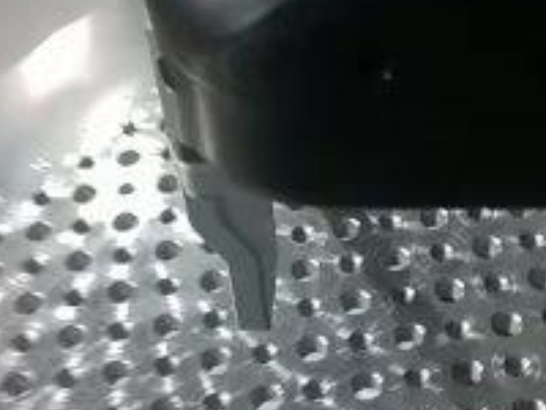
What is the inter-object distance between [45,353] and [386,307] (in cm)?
10.2

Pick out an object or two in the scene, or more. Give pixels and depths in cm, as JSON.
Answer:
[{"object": "table", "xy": [15, 373], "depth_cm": 24.8}]

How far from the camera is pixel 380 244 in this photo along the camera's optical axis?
256 millimetres

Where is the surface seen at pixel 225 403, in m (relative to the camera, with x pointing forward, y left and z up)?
(0.231, 0.013, -0.055)

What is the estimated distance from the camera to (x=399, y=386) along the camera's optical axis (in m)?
0.225

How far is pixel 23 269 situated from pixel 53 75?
9.0 centimetres

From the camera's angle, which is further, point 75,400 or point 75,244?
point 75,244

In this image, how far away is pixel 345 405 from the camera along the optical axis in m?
0.224

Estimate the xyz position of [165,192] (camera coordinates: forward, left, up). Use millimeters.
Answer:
(284, 36, 4)

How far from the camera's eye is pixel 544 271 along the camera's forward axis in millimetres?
241

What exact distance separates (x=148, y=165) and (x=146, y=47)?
0.201ft

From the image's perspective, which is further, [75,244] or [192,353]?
[75,244]

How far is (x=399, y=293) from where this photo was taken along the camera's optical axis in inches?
9.61

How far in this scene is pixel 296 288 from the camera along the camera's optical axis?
251 millimetres

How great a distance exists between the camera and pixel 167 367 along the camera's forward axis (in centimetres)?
24.1

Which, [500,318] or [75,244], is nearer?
[500,318]

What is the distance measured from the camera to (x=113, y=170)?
0.293m

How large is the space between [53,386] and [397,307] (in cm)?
10.2
